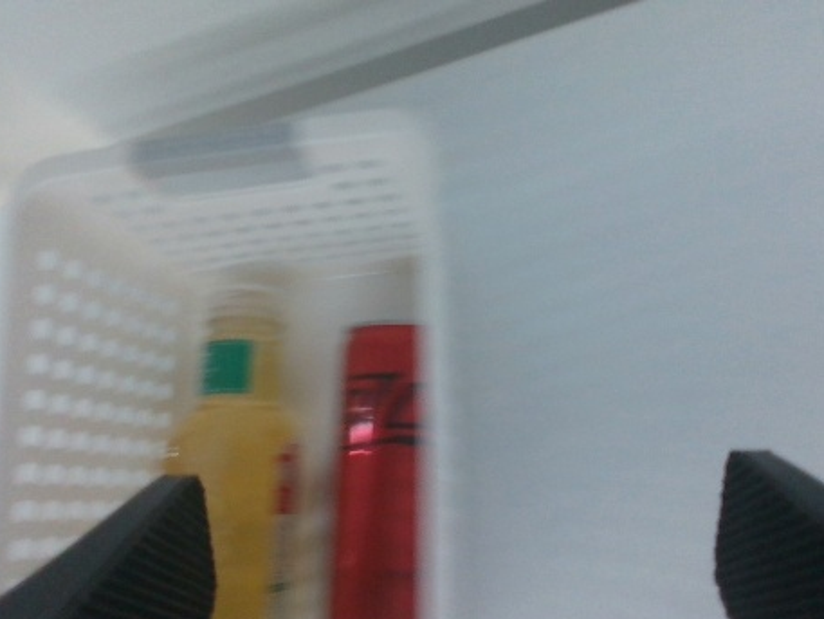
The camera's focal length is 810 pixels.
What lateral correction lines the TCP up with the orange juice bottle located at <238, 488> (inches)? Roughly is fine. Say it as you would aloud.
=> left by three inches
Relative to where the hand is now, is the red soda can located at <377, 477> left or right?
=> left
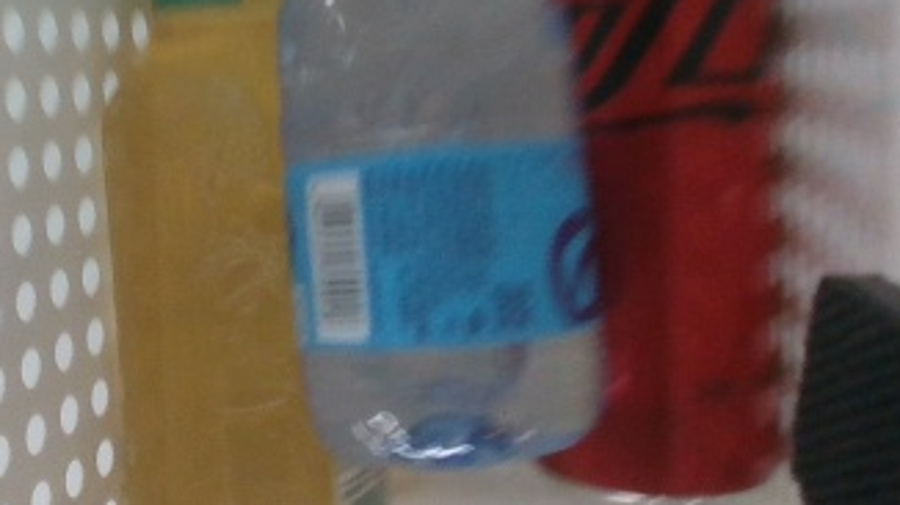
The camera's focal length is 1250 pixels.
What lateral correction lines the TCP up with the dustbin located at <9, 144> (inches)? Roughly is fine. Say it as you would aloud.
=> left by two inches
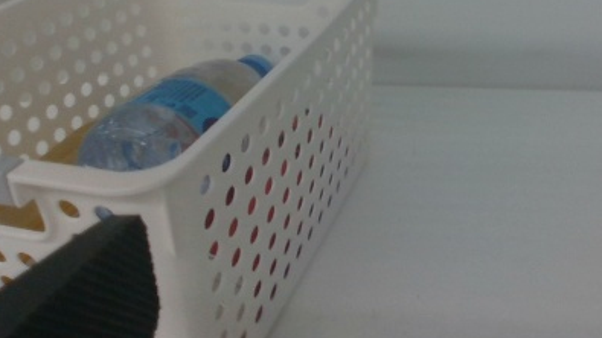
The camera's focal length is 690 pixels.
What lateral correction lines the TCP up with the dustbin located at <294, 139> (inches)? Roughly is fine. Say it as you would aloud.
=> left by two inches
